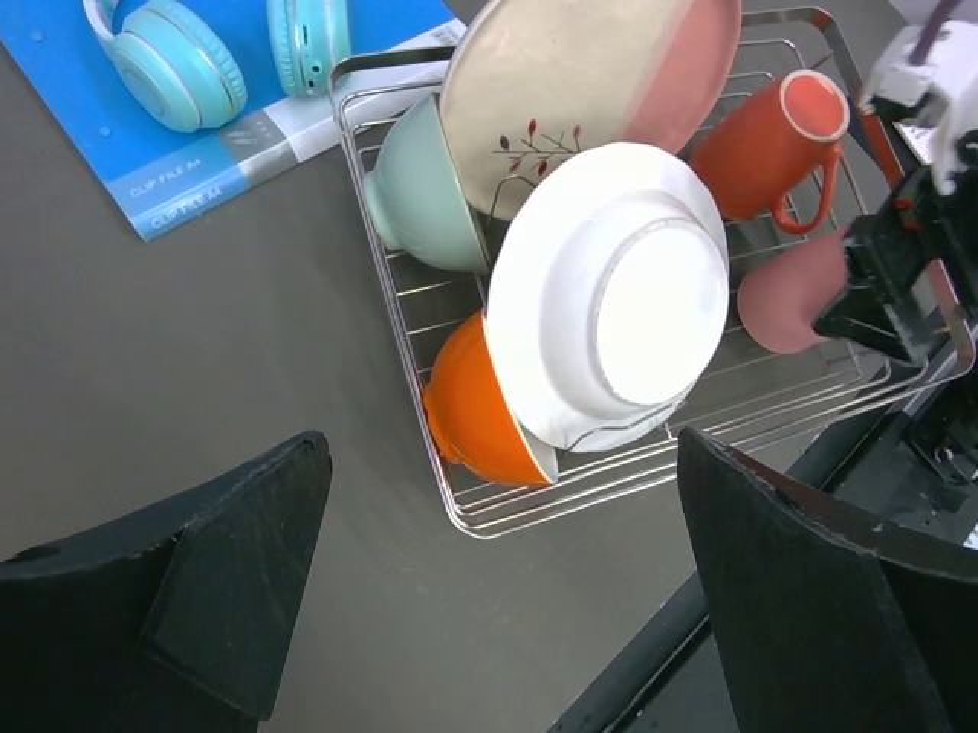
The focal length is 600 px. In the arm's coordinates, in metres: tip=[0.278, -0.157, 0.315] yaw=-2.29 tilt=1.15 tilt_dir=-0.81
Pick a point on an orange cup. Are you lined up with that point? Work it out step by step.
Orange cup: pixel (477, 434)
Going straight down, the gripper lands at: (424, 500)
Gap right in the image ~ 0.020 m
Gap up in the image ~ 0.031 m
Image right, in the arm's axes = (cos(yaw), sin(yaw)) = (cos(-2.29), sin(-2.29)) = (-0.659, -0.752)
Image up, in the arm's axes = (-sin(yaw), cos(yaw)) = (0.752, -0.659)
Move = gap right * image right + gap up * image up = 0.020 * (-0.659, -0.752) + 0.031 * (0.752, -0.659) = (0.010, -0.035) m
New position = tip + move = (0.278, -0.157) + (0.010, -0.035) = (0.288, -0.192) m
Distance to move = sqrt(0.010**2 + (-0.035)**2) = 0.036 m
Lined up (within 0.02 m)? 0.036 >= 0.02, so no
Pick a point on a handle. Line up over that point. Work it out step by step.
Handle: pixel (833, 153)
Going straight down, the gripper lands at: (424, 500)
Gap right in the image ~ 0.277 m
Gap up in the image ~ 0.241 m
Image right, in the arm's axes = (cos(yaw), sin(yaw)) = (cos(-2.29), sin(-2.29)) = (-0.659, -0.752)
Image up, in the arm's axes = (-sin(yaw), cos(yaw)) = (0.752, -0.659)
Move = gap right * image right + gap up * image up = 0.277 * (-0.659, -0.752) + 0.241 * (0.752, -0.659) = (-0.001, -0.367) m
New position = tip + move = (0.278, -0.157) + (-0.001, -0.367) = (0.277, -0.524) m
Distance to move = sqrt((-0.001)**2 + (-0.367)**2) = 0.367 m
Already lined up (within 0.02 m)? 0.367 >= 0.02, so no
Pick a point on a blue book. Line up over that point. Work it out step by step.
Blue book: pixel (164, 176)
Going straight down, the gripper lands at: (424, 500)
Gap right in the image ~ -0.198 m
Gap up in the image ~ 0.224 m
Image right, in the arm's axes = (cos(yaw), sin(yaw)) = (cos(-2.29), sin(-2.29)) = (-0.659, -0.752)
Image up, in the arm's axes = (-sin(yaw), cos(yaw)) = (0.752, -0.659)
Move = gap right * image right + gap up * image up = -0.198 * (-0.659, -0.752) + 0.224 * (0.752, -0.659) = (0.299, 0.001) m
New position = tip + move = (0.278, -0.157) + (0.299, 0.001) = (0.577, -0.156) m
Distance to move = sqrt(0.299**2 + 0.001**2) = 0.299 m
Already lined up (within 0.02 m)? 0.299 >= 0.02, so no
